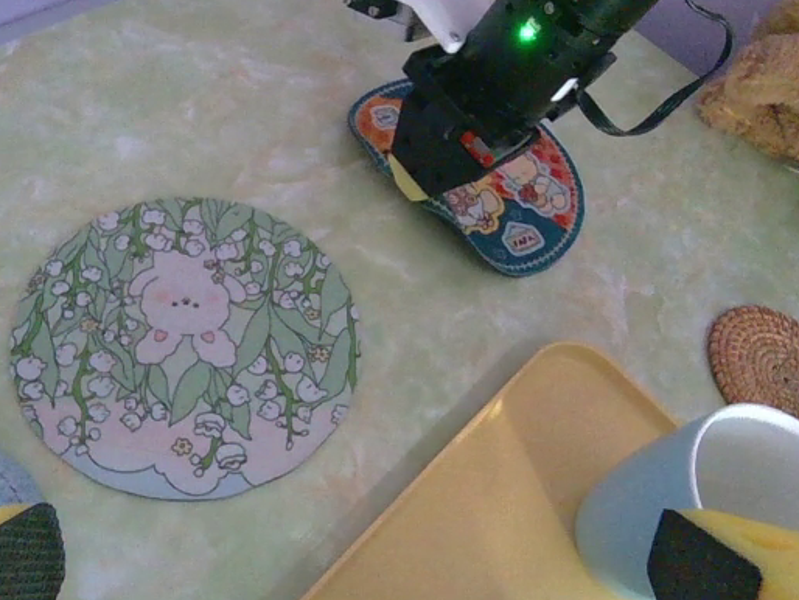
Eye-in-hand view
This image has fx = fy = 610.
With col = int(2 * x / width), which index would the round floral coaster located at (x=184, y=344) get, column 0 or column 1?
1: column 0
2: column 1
1
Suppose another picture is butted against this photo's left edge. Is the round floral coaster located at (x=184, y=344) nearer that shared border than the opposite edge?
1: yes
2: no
1
